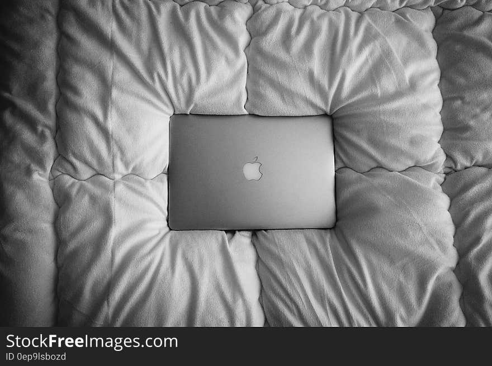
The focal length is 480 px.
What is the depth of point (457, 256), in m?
0.91
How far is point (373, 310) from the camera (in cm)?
87.7
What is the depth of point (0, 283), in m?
0.87
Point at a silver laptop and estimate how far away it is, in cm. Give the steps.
Pixel: (251, 172)
Opposite edges: (168, 171), (334, 172)
Size in the image = √((334 − 168)² + (172 − 171)²) = 166 px
Real size ≈ 32.3 cm
Depth = focal length × real size / size in the image = 480 × 32.3 / 166 = 93.4 cm
